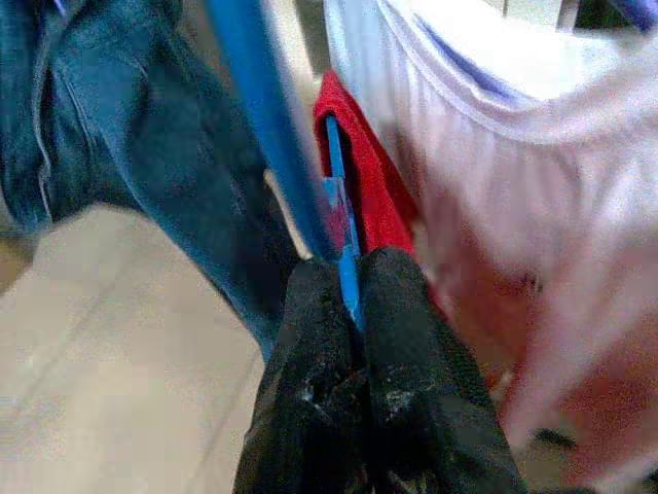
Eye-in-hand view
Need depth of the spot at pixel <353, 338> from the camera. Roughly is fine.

69 millimeters

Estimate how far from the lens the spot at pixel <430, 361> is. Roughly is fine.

62 millimeters

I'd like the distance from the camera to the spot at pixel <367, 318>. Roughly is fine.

70 millimeters

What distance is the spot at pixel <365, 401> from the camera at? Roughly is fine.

63 millimeters

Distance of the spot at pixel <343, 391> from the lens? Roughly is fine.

62 millimeters

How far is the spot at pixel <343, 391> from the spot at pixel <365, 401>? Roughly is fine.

4 millimeters

